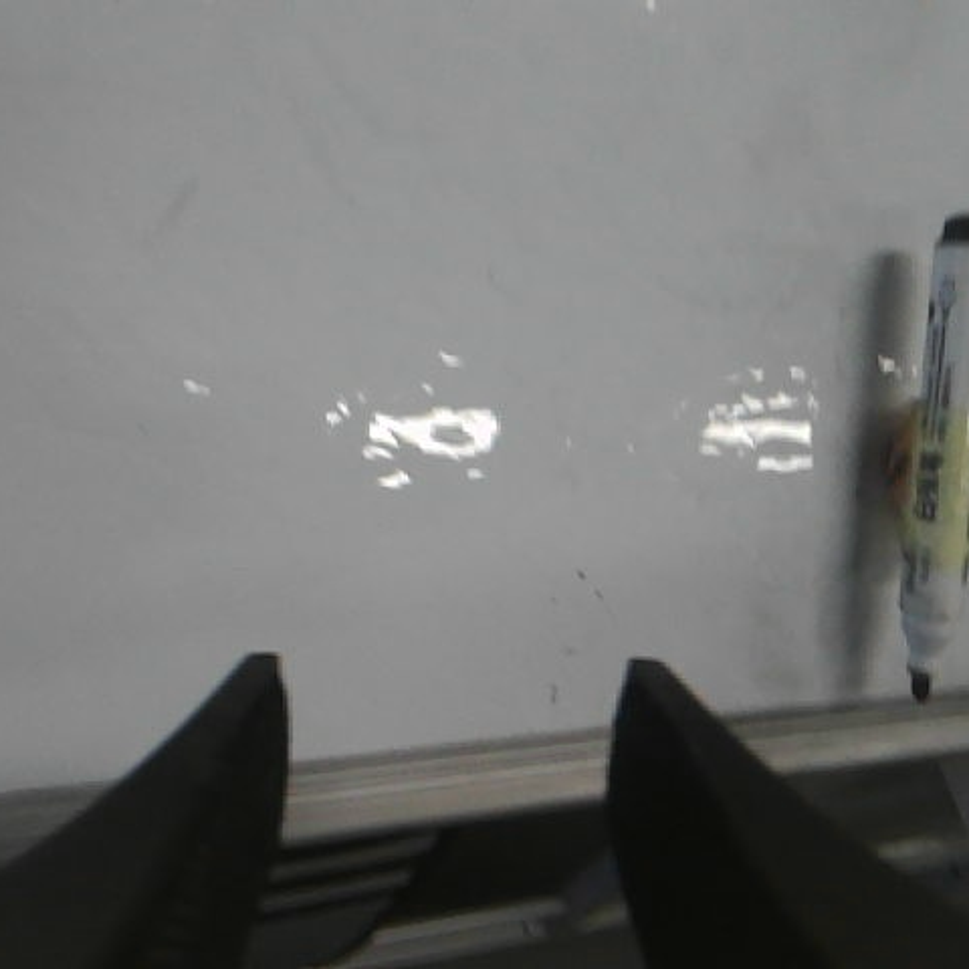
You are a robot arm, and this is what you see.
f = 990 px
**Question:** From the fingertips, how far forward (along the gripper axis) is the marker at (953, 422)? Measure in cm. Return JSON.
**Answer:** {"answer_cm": 13.7}

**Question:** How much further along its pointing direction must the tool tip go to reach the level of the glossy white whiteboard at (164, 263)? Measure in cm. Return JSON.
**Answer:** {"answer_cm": 10.4}

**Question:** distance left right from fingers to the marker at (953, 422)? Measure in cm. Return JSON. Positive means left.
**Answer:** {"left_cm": -12.5}

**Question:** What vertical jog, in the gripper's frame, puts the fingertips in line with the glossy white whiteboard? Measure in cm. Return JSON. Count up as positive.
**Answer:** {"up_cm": 3.6}

